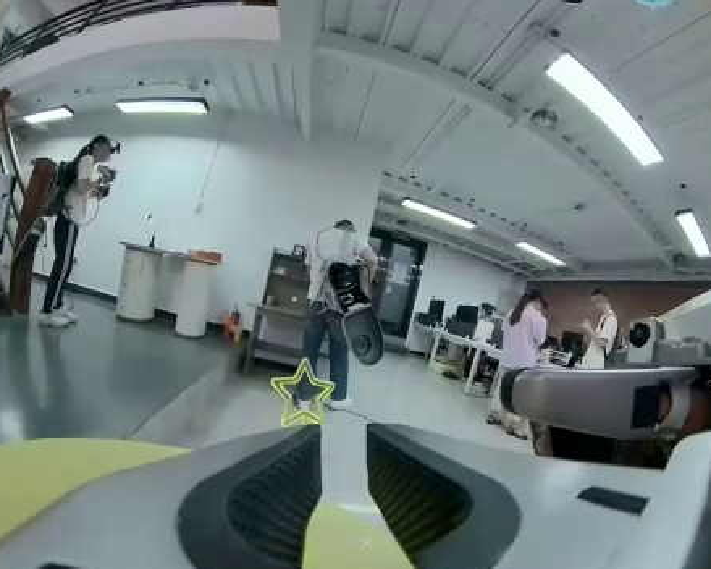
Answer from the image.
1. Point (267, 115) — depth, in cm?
Maybe 245.5 centimetres.
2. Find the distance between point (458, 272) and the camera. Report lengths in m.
It's 4.891 metres away.
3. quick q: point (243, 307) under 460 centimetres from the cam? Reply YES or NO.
YES
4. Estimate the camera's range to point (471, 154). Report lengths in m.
Depth: 2.472 metres.
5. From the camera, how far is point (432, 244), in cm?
479.2 centimetres.
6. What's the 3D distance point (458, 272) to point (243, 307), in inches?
Around 164.4 inches.
